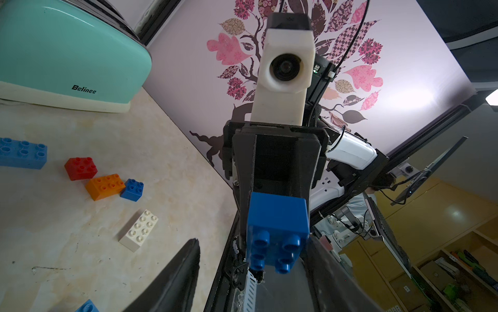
Would the orange brick at 104,186 be in the half of this photo touching the neighbouring image if the neighbour went on the left?
Yes

Would swinging the camera right bring the dark blue brick at 132,192 closer to the middle of the image?
No

As seen from the camera, a string stretched from the orange brick at 104,186 to the gripper would run in which direction, right or left?
Right

From the camera's own point of view, is the dark blue brick at 132,192 toward its right or left?
Left

